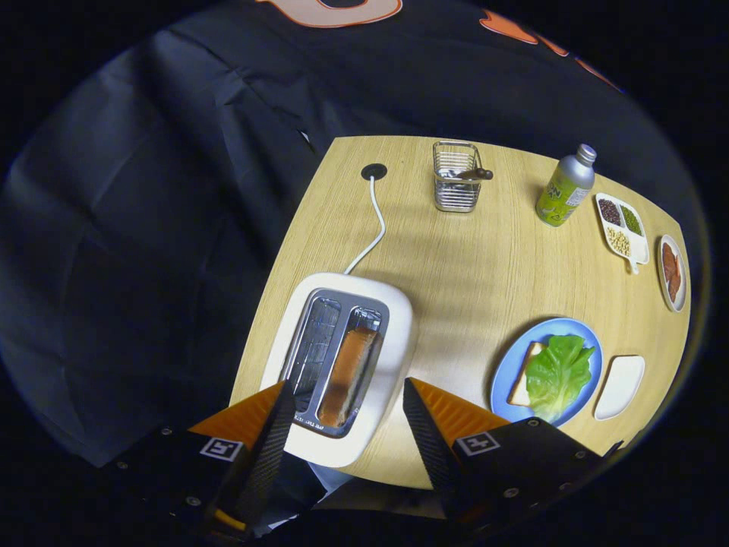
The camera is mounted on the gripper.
range to the blue plate at (508, 365): 29.1 cm.
the wooden table at (460, 273) camera range: 38.1 cm.
deeper of the surface at (260, 172) and the dark grommet at (374, 172): The surface at (260, 172).
the toaster at (340, 365) distance from viewpoint: 19.6 cm.
